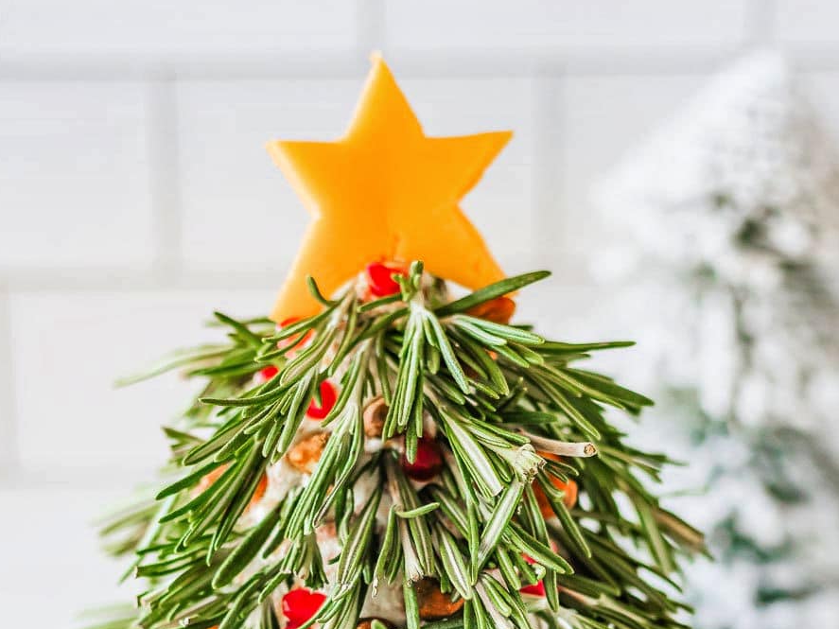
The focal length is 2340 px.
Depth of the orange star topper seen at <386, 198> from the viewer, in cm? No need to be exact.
about 42 centimeters
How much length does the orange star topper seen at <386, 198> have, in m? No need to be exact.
about 0.05 meters
